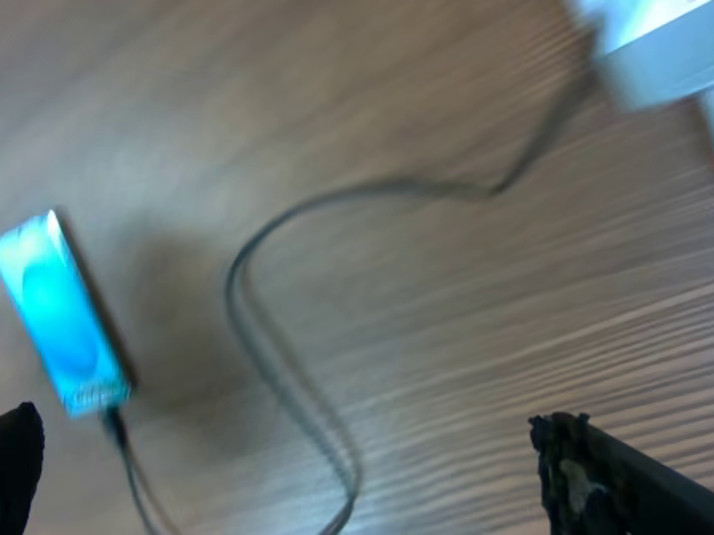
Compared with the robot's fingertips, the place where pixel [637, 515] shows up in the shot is lower.
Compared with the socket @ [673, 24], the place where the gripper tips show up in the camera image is lower.
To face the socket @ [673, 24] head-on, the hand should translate 16 cm to the right and 7 cm up.
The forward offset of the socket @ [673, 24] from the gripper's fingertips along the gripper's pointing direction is 16 cm.
